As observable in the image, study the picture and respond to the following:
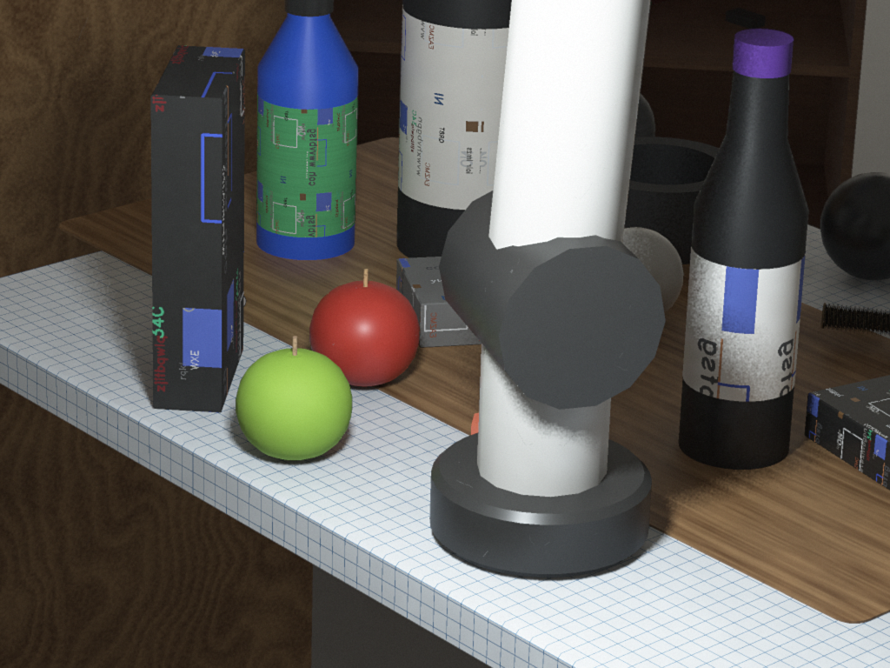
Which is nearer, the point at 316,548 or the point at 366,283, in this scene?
the point at 316,548

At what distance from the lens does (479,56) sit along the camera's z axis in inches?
71.68

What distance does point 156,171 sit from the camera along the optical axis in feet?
5.314

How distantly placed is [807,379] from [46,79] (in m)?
0.689

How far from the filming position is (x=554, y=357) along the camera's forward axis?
145.9 cm

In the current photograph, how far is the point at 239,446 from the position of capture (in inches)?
64.30

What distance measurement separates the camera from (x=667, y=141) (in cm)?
196.3

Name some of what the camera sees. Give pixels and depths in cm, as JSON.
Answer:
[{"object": "box", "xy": [197, 227], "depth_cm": 163.0}]

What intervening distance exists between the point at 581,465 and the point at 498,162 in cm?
15.8

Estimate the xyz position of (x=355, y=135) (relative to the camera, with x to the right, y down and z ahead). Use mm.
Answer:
(-55, -122, 1875)

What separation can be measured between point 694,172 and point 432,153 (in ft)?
0.649

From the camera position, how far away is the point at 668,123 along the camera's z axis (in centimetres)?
392.0

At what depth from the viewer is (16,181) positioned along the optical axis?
7.159 feet

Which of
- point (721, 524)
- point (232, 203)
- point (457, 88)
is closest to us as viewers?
point (721, 524)

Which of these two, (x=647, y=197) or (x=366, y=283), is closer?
(x=366, y=283)

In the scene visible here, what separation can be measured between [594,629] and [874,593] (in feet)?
0.480

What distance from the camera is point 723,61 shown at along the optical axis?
11.677ft

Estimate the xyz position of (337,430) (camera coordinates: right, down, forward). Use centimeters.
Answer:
(-5.7, 5.1, 160.2)
